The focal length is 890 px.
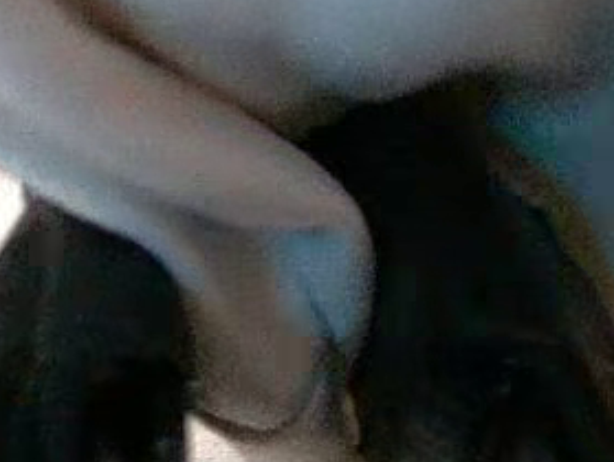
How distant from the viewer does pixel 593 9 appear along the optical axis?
0.067 m

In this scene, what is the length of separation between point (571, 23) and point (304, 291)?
28 mm

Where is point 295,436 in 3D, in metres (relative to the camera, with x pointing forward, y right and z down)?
(0.076, -0.001, 0.017)

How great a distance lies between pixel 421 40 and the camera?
64mm

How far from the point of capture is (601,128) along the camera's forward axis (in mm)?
75

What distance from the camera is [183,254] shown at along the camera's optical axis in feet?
0.205

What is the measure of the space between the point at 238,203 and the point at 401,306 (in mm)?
14

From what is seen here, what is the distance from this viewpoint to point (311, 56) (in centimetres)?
6.4

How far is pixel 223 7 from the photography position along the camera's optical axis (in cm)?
6.1

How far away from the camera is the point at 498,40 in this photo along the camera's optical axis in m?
0.066

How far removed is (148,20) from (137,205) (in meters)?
0.013

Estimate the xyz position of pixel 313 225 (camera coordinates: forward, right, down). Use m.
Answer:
(0.065, 0.000, 0.000)

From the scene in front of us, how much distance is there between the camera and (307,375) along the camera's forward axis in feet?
0.236

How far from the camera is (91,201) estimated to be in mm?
61

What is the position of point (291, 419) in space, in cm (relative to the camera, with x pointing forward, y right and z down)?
(7.4, -0.1, 1.5)
